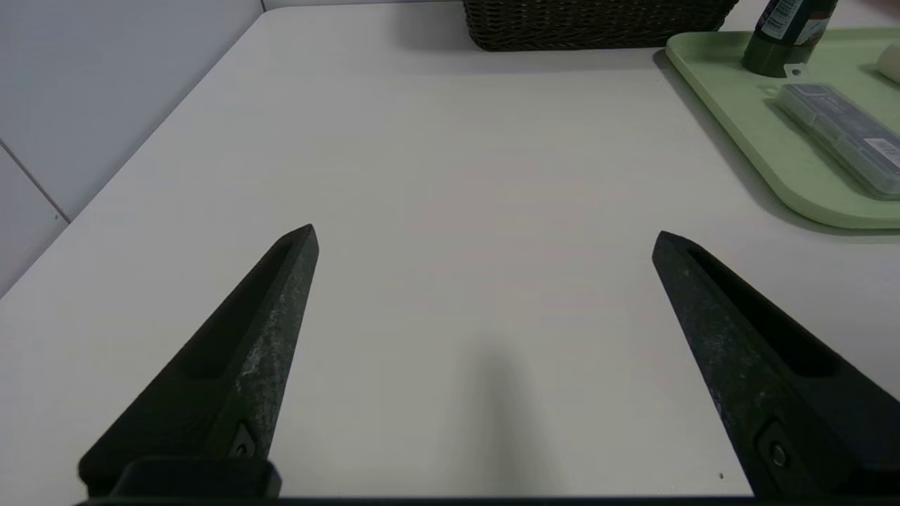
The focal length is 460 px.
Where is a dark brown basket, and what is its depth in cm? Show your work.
Position in the image: (514, 25)
Edge pixels: (467, 25), (721, 25)
Apparent size = 721 - 467 = 254 px
Physical size: about 23.2 cm
Depth = focal length * physical size / apparent size = 460 * 23.2 / 254 = 42.0 cm
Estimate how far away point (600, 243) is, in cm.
25.2
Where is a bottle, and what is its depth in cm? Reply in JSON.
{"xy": [792, 25], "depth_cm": 34.3}
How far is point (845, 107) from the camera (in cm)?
30.8
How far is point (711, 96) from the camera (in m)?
0.333
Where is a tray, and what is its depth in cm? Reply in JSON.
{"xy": [807, 178], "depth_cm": 28.2}
